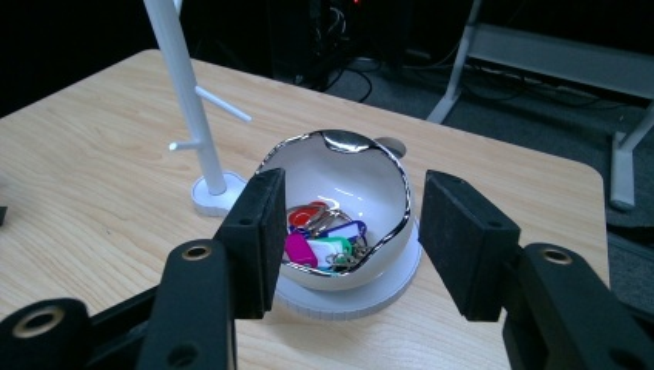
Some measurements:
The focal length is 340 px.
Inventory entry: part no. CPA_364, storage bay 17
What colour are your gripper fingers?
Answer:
Black
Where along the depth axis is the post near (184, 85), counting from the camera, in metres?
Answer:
0.281 m
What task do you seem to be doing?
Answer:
Probably picking key tags from the bowl, perhaps to hang on the stand
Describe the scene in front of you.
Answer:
A white bowl with a shiny silver rim sits on a round white base on a light wooden table, holding colourful key tags and metal rings. Beside it is a white stand with short pegs, and my two black gripper fingers are in the foreground. Behind the table there are cables and metal legs on a dark carpeted floor.
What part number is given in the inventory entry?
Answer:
CPA_364
